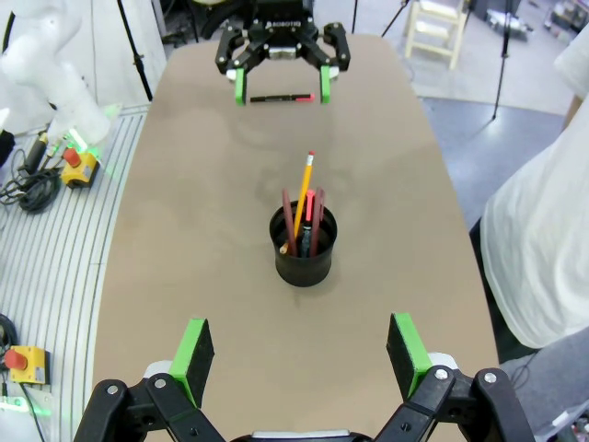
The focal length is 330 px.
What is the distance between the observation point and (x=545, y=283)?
44.0 cm

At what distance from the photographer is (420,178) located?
56.3 centimetres

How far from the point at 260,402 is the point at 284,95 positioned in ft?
1.925

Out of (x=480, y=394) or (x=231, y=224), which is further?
(x=231, y=224)

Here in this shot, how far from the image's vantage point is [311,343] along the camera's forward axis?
0.432 meters

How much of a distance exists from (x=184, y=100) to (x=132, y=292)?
441 mm

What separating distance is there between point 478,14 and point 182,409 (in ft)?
13.800

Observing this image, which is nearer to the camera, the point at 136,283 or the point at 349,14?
the point at 136,283

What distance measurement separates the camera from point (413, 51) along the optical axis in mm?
2340

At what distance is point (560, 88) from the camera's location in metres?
2.222

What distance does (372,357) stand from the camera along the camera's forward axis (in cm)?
41.9

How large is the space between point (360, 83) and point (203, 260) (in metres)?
0.515

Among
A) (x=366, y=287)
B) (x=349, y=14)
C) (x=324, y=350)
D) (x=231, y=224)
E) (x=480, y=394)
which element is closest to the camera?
(x=480, y=394)

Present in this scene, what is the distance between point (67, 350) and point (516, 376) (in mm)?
1634

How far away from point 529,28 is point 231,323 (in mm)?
4092

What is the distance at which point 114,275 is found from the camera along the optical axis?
48.3 cm

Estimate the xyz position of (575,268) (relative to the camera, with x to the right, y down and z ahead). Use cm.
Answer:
(43.0, 5.6, 38.1)

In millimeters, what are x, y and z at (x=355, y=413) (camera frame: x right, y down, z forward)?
(78, 235, 383)

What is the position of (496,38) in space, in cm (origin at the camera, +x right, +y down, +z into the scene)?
(209.1, -200.5, 260.5)

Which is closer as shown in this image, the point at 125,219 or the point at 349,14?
the point at 125,219

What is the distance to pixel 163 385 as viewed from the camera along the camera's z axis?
0.297ft

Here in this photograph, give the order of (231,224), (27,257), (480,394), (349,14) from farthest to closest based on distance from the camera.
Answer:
1. (349,14)
2. (27,257)
3. (231,224)
4. (480,394)

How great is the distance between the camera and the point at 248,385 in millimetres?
406
